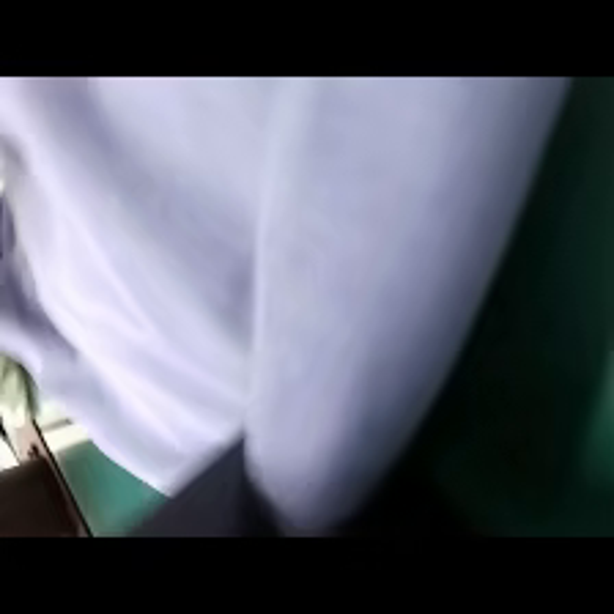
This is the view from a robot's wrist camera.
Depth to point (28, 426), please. 60.1 cm
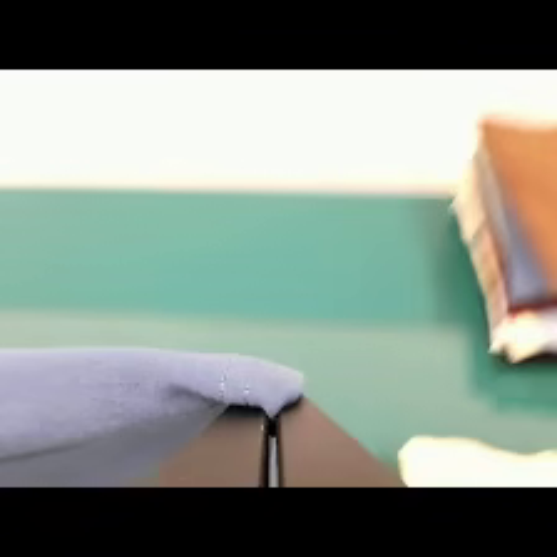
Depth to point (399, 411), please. 75.2 cm
